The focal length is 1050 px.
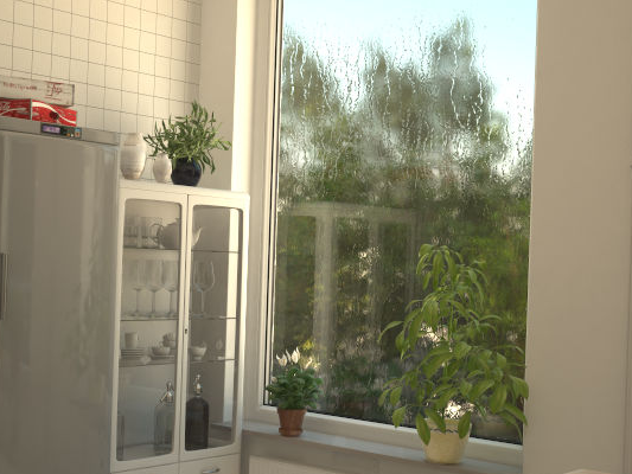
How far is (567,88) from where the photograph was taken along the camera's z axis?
384 centimetres

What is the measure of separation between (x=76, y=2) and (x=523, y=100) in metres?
1.93

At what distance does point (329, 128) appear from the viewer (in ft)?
15.7

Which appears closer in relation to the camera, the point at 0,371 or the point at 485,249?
the point at 0,371

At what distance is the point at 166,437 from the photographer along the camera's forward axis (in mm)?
4318

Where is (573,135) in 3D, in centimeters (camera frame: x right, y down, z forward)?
(92, -36, 382)

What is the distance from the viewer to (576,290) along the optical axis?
378cm

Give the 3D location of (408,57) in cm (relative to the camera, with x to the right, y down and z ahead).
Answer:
(39, -76, 451)

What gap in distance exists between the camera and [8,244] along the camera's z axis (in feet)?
12.0

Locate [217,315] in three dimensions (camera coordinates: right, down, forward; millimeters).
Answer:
(-428, 343, 4545)

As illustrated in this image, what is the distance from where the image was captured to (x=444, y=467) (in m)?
4.00

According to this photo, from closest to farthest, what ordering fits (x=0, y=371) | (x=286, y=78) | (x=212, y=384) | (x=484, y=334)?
1. (x=0, y=371)
2. (x=484, y=334)
3. (x=212, y=384)
4. (x=286, y=78)

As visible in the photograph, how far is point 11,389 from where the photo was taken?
3666mm

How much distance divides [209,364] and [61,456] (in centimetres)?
87

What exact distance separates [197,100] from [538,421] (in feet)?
7.46

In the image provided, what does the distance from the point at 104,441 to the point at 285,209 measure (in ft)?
4.81

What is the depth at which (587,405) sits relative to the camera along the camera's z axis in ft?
12.3

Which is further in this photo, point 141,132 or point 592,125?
point 141,132

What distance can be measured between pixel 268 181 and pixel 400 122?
773mm

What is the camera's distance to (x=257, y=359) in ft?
16.2

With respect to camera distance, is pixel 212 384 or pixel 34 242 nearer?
pixel 34 242

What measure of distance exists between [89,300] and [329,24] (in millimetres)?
1742

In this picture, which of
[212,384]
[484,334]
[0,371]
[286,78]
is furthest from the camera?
[286,78]
